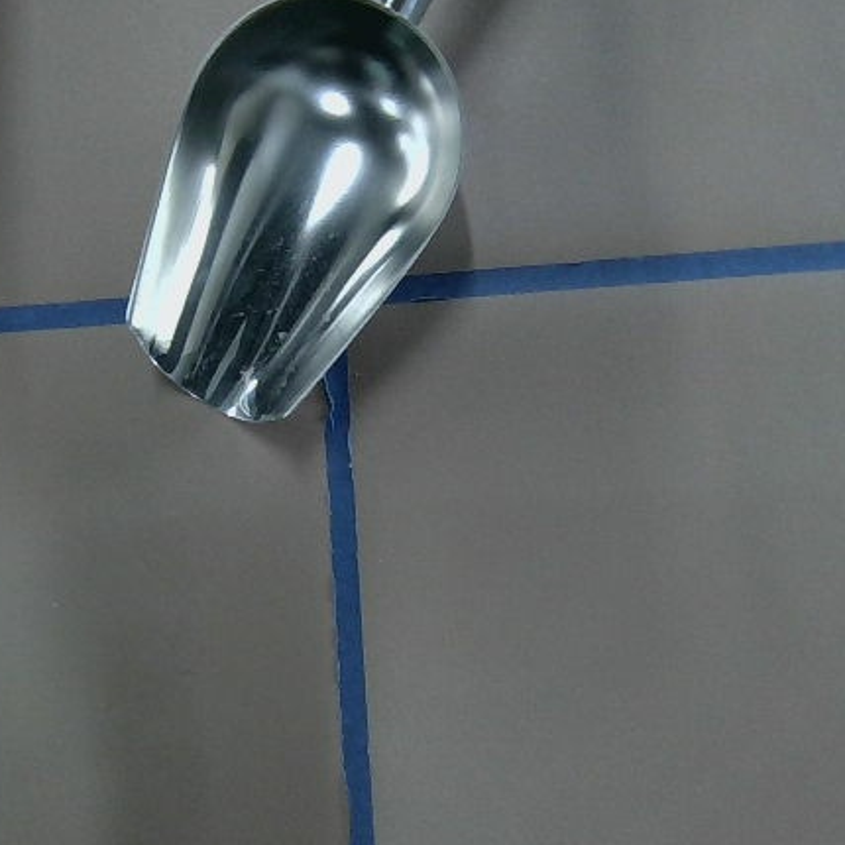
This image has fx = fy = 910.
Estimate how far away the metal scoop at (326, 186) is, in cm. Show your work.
Actual size ≈ 9.4 cm
Edges: (178, 140), (438, 222)
Apparent size = sqrt((438 - 178)^2 + (222 - 140)^2) = 273 px
Depth = focal length * actual size / apparent size = 910 * 9.4 / 273 = 31.3 cm
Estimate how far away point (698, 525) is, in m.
0.326
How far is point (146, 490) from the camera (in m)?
0.347
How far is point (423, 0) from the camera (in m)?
0.301
